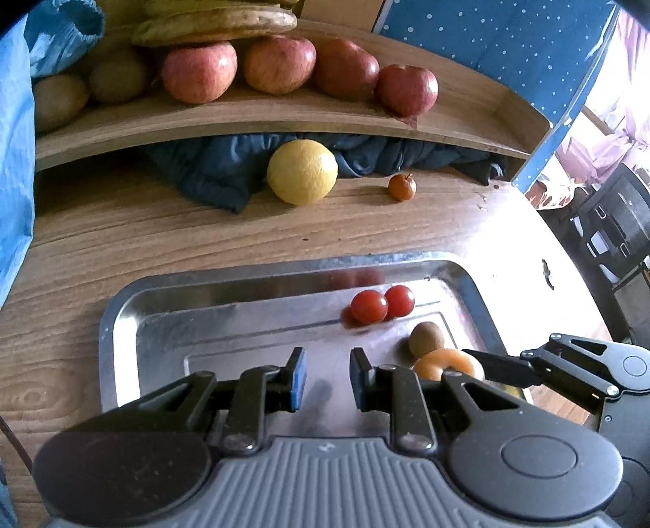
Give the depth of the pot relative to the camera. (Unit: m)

I don't see the pot anywhere in the frame.

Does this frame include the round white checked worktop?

nope

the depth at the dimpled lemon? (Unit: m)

0.226 metres

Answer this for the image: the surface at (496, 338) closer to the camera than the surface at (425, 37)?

yep

